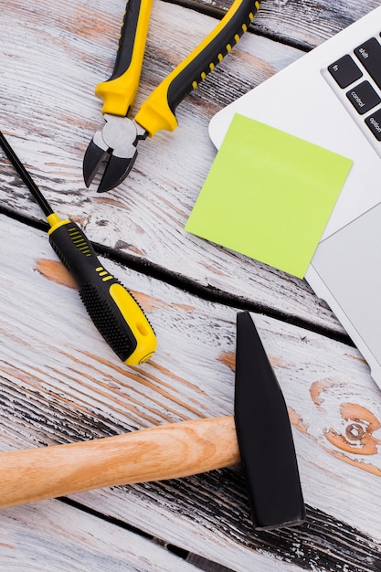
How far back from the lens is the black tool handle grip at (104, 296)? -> 494 mm
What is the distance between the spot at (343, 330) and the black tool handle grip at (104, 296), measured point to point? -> 146 mm
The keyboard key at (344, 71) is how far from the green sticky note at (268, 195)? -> 87 mm
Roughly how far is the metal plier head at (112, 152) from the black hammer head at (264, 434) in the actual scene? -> 187 mm
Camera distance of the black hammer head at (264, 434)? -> 483 mm
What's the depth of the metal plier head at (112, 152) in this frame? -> 509 mm
